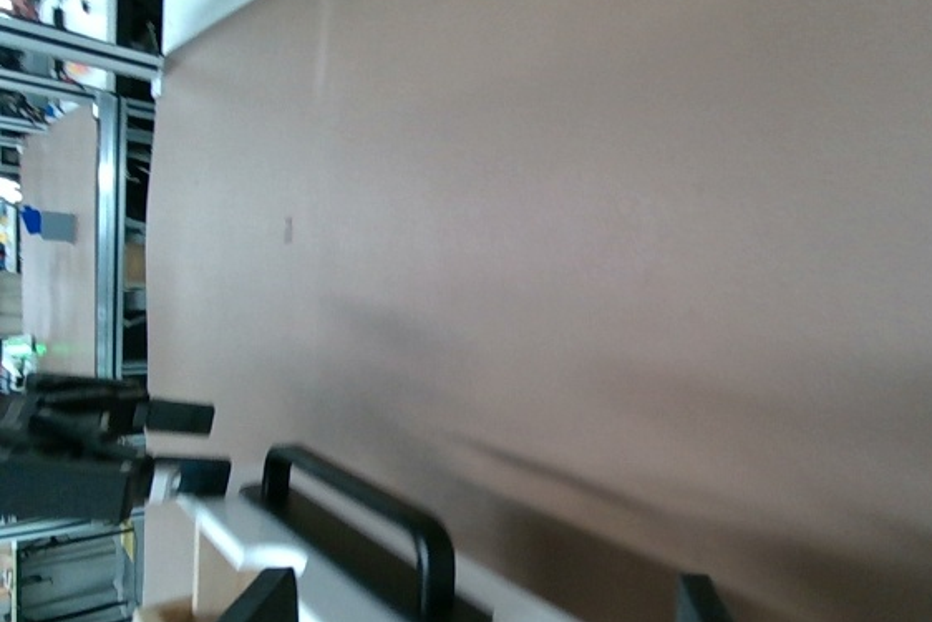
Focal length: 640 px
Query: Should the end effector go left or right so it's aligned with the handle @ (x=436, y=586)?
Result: left
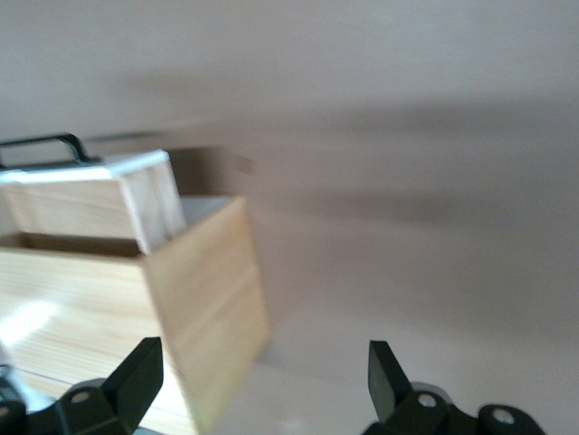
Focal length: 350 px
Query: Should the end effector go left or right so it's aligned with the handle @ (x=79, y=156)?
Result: left
